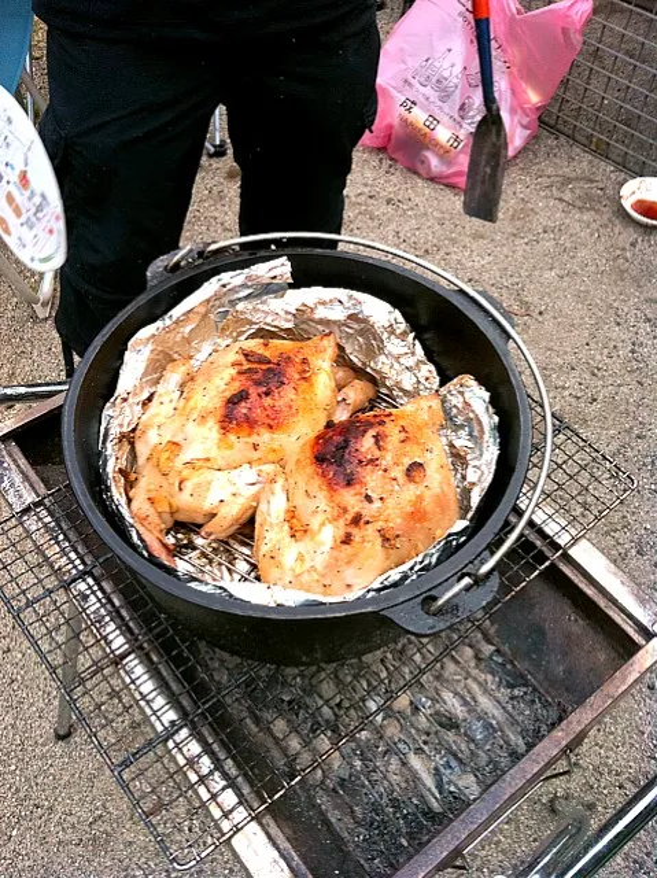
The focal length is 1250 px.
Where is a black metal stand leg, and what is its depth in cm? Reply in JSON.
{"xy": [69, 668], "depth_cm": 108.3}
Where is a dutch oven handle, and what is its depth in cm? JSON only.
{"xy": [453, 281], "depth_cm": 91.9}
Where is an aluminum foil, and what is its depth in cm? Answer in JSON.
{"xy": [291, 318], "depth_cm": 98.1}
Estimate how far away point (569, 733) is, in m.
0.878
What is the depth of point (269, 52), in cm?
103.3
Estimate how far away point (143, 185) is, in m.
1.065
